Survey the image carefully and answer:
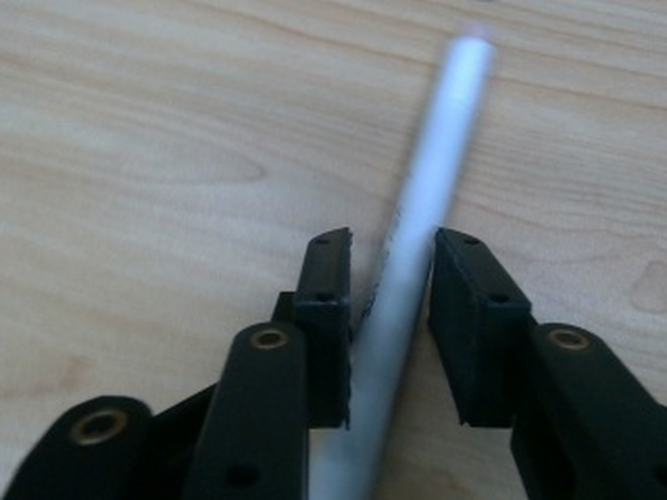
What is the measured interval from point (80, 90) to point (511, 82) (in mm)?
128

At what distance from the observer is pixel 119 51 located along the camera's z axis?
14.0 cm

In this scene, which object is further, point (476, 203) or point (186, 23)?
point (186, 23)

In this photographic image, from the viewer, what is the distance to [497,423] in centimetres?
7.7

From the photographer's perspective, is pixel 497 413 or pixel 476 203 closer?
pixel 497 413

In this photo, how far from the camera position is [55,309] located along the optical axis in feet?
0.374

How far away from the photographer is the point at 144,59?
0.455 feet

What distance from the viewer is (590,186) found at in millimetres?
120

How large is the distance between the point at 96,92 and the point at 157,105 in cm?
1.9

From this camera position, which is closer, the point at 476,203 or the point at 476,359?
the point at 476,359

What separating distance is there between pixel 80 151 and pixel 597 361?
13.4cm

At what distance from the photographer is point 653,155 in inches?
4.84

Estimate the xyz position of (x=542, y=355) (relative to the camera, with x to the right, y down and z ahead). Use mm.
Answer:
(31, 15, 65)

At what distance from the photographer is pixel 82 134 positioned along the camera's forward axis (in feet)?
0.429

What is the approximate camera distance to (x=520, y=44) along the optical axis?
0.137m

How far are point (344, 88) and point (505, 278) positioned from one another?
0.267 ft

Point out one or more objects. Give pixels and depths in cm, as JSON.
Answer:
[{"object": "white pen", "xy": [417, 219], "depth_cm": 10.2}]

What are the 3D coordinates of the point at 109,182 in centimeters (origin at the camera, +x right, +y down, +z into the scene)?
(-6.1, -1.9, 12.5)
